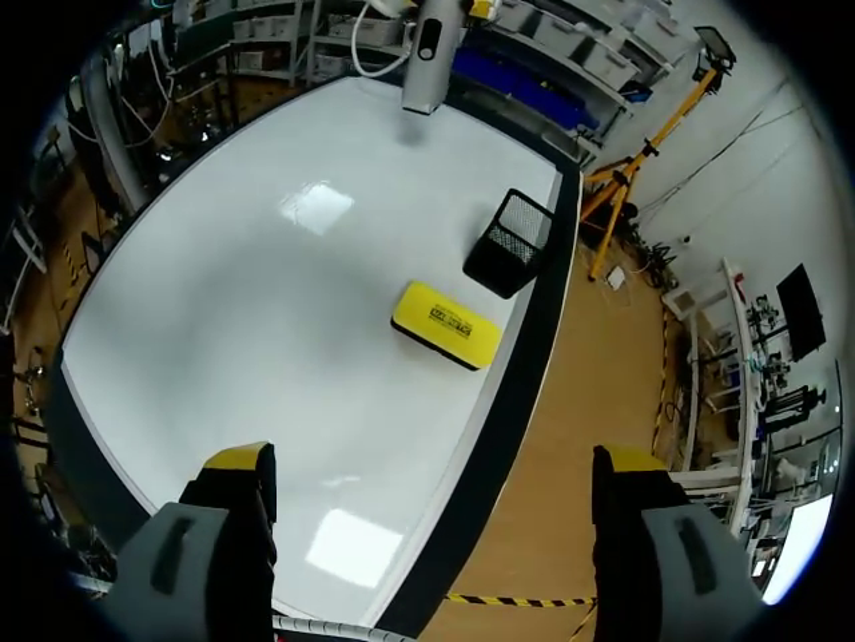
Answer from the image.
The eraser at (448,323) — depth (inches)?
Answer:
11.1 in
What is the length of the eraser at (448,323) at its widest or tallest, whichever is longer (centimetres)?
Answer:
11.2 cm
